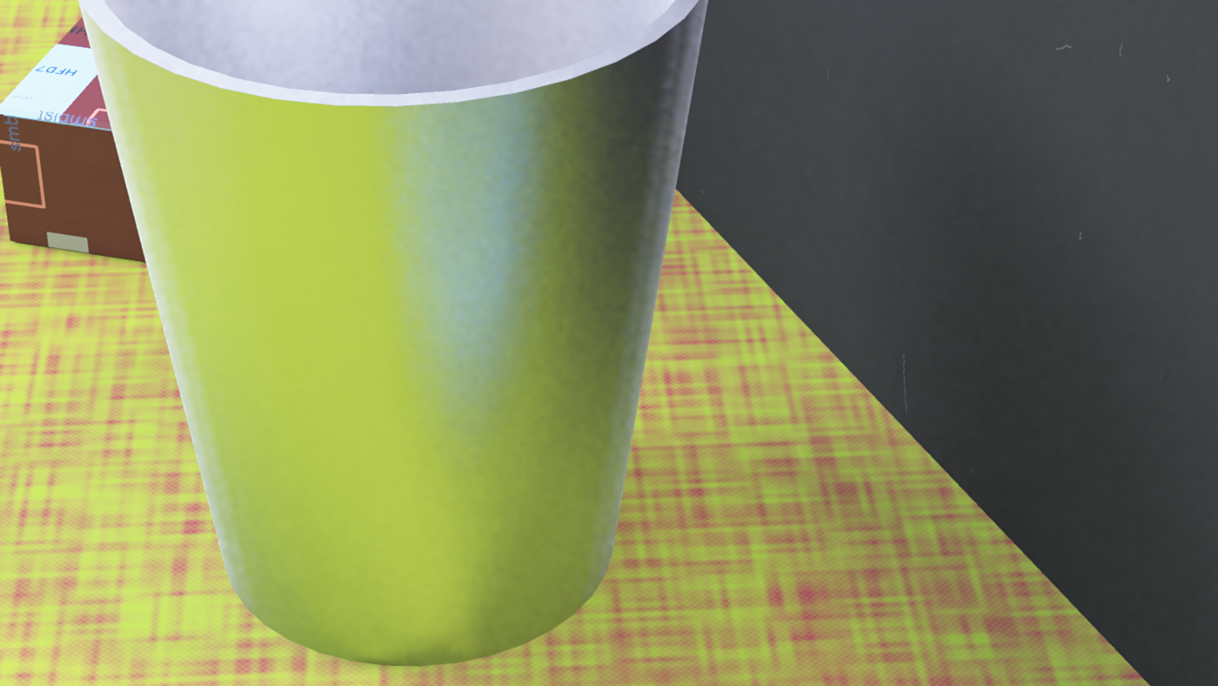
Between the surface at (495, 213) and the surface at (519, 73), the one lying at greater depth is the surface at (519, 73).
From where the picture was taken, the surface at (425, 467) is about 15.4 inches away.
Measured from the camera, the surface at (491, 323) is 14.9 inches away.
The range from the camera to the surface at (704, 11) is 15.1 inches.
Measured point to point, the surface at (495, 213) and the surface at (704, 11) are 1.7 inches apart.
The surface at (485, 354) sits 15.0 inches from the camera.
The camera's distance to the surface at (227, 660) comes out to 16.5 inches.
